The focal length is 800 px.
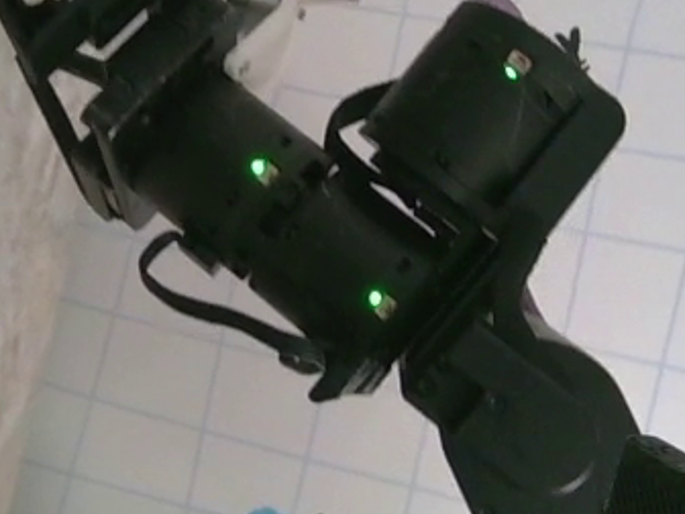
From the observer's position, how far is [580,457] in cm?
25.3

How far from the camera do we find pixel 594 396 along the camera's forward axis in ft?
0.856

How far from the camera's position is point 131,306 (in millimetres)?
633

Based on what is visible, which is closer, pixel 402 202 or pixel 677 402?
pixel 402 202

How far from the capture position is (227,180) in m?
0.263

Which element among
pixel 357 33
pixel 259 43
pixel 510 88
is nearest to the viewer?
pixel 510 88

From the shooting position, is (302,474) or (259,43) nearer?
(259,43)

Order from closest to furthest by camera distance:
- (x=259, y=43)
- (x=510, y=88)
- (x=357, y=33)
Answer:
(x=510, y=88)
(x=259, y=43)
(x=357, y=33)

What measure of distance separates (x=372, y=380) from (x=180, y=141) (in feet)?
0.336

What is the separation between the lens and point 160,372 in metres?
0.635

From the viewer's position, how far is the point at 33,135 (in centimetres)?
44.8

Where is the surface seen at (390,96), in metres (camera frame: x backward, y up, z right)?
(-0.271, 0.054, 0.015)

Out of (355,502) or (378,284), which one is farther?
(355,502)

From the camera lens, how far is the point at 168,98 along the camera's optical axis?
0.258m

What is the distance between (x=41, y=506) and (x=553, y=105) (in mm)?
547

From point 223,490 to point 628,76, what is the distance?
44.5 cm

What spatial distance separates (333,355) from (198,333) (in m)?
0.384

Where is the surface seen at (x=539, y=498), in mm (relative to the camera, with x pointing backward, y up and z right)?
(-259, -73, 58)

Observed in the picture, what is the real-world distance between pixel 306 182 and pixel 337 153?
0.019 m

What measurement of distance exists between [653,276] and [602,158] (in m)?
0.393

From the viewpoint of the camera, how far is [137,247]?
633 mm

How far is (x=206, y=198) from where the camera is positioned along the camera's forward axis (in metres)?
0.264

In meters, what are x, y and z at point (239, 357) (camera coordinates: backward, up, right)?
(-0.635, -0.080, -0.083)
